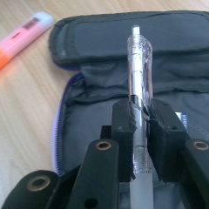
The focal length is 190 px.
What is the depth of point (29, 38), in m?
0.23
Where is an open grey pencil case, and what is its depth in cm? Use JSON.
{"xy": [183, 108], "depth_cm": 20.4}
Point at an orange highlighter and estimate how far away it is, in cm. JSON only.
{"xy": [9, 45], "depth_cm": 22.1}
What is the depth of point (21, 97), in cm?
20.9
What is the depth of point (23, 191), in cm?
5.3
